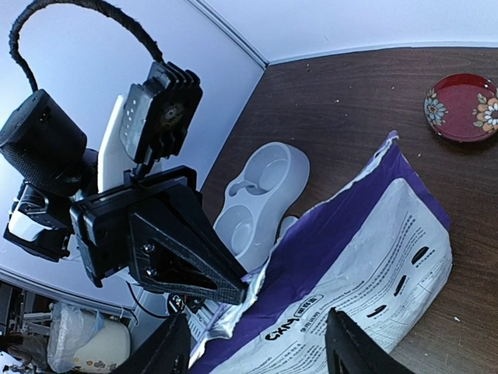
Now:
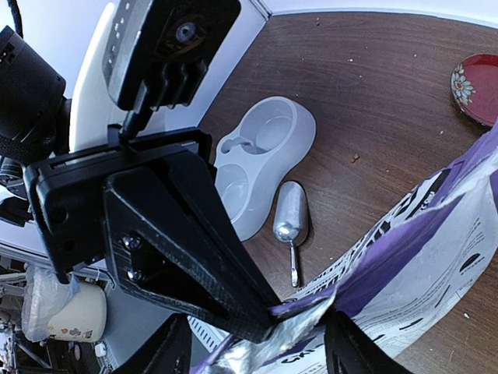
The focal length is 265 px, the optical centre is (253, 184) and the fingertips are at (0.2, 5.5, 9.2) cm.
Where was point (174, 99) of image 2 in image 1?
[168, 152]
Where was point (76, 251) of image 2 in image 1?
[109, 259]
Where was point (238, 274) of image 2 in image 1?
[219, 259]
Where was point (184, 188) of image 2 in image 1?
[182, 211]
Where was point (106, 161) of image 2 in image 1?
[127, 196]
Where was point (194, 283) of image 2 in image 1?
[192, 271]
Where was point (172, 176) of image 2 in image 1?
[172, 202]
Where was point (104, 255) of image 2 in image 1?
[128, 262]
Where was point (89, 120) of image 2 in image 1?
[112, 169]
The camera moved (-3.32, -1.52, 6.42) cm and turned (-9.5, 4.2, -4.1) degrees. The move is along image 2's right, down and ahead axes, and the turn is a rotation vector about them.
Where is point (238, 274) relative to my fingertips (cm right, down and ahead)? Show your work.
Match in image 1: (219, 259)
Lens distortion: small
Corrected for the turn = (219, 259) rotated by (9.5, -4.2, 4.1) degrees = (197, 211)
Parallax in y = 211 − 274 = -63 px
Pixels from centre = 211 − 184 = 27 px
Depth = (focal length × move down − pixels from centre × move ahead) / parallax = (265 × (-1.52) − 27 × 6.42) / (-63) = (-402.8 − 173.34) / (-63) = -576.14 / (-63) = 9.1 cm
Right of the camera = (x − centre x) × depth / focal length = (238 − 253) × 9.1 / 265 = -0.5 cm
Down from the camera = (y − centre y) × depth / focal length = (274 − 184) × 9.1 / 265 = 3.1 cm
From the fingertips = (right, down, depth) − fingertips = (-0.5, 3.1, 9.1) − (0.2, 5.5, 9.2) = (-0.7, -2.4, -0.1) cm
If I closed now, would that point be between the fingertips? no
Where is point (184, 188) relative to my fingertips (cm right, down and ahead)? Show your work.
Match in image 1: (182, 211)
Lens distortion: small
Corrected for the turn = (182, 211) rotated by (9.5, -4.2, 4.1) degrees = (161, 161)
Parallax in y = 161 − 188 = -27 px
Pixels from centre = 161 − 184 = -23 px
Depth = (focal length × move down − pixels from centre × move ahead) / parallax = (265 × (-1.52) − (-23) × 6.42) / (-27) = (-402.8 − (-147.66)) / (-27) = -255.14 / (-27) = 9.4 cm
Right of the camera = (x − centre x) × depth / focal length = (184 − 253) × 9.4 / 265 = -2.4 cm
Down from the camera = (y − centre y) × depth / focal length = (188 − 184) × 9.4 / 265 = 0.1 cm
From the fingertips = (right, down, depth) − fingertips = (-2.4, 0.1, 9.4) − (0.2, 5.5, 9.2) = (-2.6, -5.4, 0.2) cm
If I closed now, would that point be between the fingertips? no
